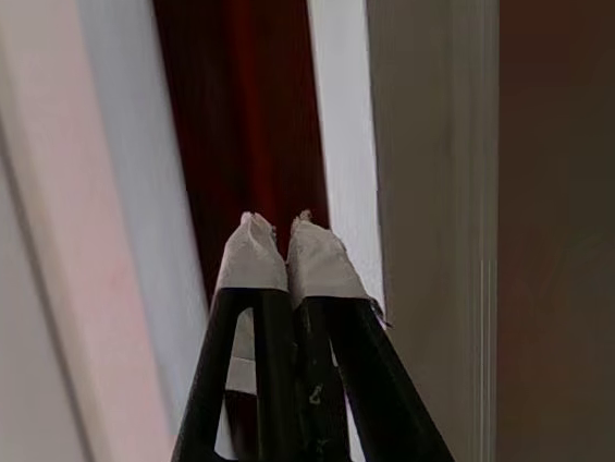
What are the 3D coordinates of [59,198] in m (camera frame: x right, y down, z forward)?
(-0.205, -0.026, 0.558)

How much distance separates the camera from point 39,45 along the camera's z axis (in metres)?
0.53

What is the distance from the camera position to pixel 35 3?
0.52m

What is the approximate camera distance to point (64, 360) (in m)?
0.63

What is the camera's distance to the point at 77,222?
56.3 centimetres

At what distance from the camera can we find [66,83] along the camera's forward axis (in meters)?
0.53

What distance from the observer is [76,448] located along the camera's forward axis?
25.87 inches

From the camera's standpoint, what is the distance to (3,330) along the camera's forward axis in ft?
2.00

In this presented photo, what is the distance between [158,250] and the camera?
0.38 metres

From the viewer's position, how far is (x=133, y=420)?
2.027 feet
